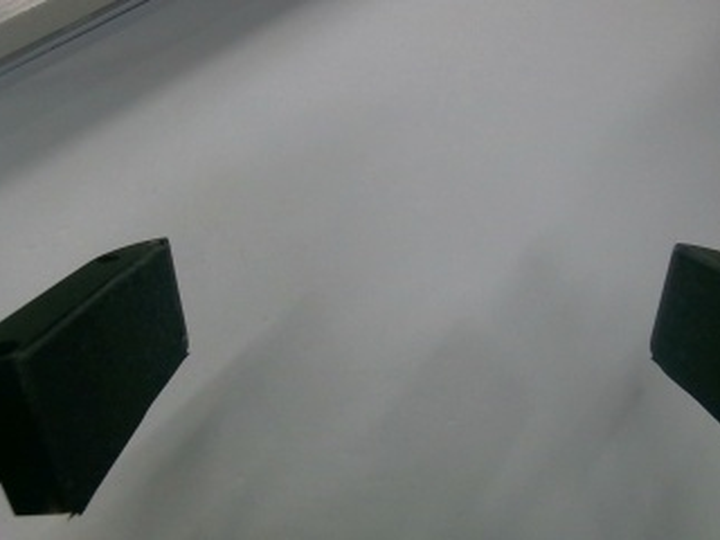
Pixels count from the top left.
Operator: Depth estimate for the surface at (509, 419), please. Give it in millimeters. Leave out the unit.
Robot: 114
Operator: Tell me the distance from the viewpoint to the surface at (563, 34). Give it in millimeters. Leave out the unit.
Robot: 175
Operator: Is the camera more than 80 mm away from the surface at (93, 115)?
Robot: yes
Operator: Need depth of the surface at (464, 435) from the camera. Give it in millimeters. Leave out the unit.
Robot: 112
Operator: By what amount is the surface at (572, 181) deeper than the surface at (718, 325)? Give it in millimeters. Leave out the unit.
Robot: 74
Operator: Measure how far the surface at (93, 115) and the surface at (563, 34) are from each other. Give it in millimeters. Leave out the unit.
Robot: 164
